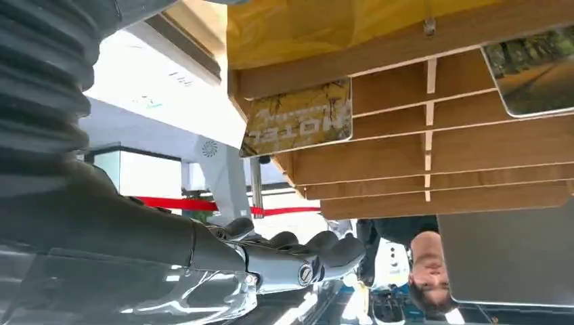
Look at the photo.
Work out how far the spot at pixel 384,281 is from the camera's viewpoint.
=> Approximately 2.134 metres.
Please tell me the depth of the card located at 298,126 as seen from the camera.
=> Looks like 0.137 metres.
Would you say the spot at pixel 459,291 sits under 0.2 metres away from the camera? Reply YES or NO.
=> NO
